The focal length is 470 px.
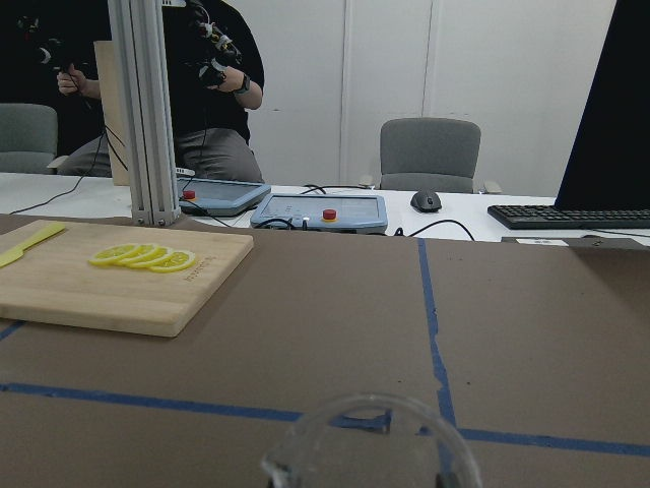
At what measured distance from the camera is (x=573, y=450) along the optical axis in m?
0.315

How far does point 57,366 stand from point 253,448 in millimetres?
196

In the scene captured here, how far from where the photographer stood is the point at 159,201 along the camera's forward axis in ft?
2.276

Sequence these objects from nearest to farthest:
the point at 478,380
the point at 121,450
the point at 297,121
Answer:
1. the point at 121,450
2. the point at 478,380
3. the point at 297,121

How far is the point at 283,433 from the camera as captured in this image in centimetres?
32.6

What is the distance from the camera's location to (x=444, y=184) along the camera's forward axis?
6.888 feet

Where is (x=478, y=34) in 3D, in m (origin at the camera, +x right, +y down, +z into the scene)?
(0.754, -1.029, 2.318)

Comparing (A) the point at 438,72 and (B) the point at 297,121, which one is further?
(B) the point at 297,121

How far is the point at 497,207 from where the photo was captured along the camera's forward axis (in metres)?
1.166

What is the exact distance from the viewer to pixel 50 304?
45.3 centimetres

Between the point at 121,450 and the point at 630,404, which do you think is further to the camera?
the point at 630,404

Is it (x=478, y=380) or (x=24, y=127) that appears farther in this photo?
(x=24, y=127)

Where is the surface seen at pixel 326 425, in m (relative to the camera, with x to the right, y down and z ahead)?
(0.000, 0.128, 0.329)

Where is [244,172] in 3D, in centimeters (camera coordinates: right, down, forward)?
(-26.2, -22.4, 150.0)

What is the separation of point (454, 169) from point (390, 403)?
190.2 centimetres

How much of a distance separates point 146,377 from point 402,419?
206 mm

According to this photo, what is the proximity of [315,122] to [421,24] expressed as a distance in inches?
28.35

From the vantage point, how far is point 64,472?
0.291 metres

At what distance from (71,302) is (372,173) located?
89.04 inches

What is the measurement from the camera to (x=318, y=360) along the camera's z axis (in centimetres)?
40.6

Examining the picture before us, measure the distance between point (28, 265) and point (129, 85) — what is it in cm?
27.1

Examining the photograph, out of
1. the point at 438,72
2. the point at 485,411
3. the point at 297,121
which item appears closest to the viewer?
the point at 485,411

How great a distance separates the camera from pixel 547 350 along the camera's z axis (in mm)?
427
